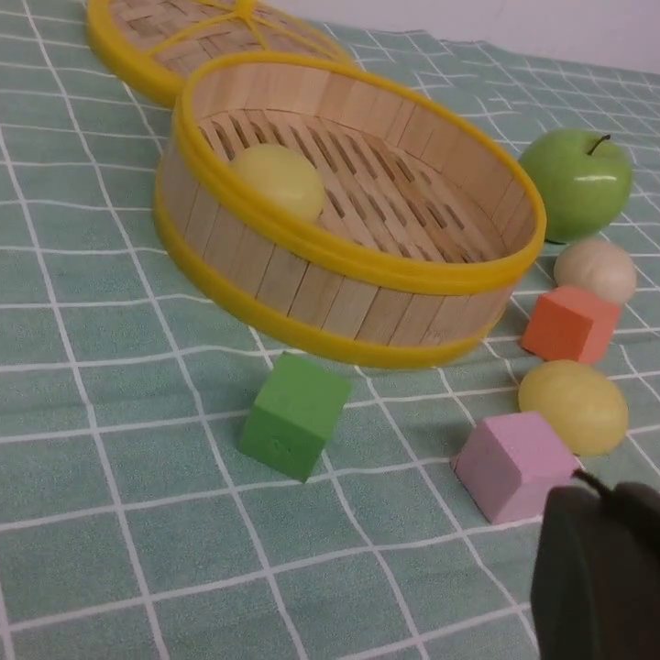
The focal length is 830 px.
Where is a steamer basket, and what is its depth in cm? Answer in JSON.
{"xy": [376, 287], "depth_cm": 39.0}
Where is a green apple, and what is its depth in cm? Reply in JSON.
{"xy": [576, 163], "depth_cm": 54.1}
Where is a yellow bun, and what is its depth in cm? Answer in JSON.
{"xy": [567, 390], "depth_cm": 40.7}
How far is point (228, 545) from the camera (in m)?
0.32
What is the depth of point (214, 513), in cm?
32.6
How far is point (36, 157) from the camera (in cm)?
46.6
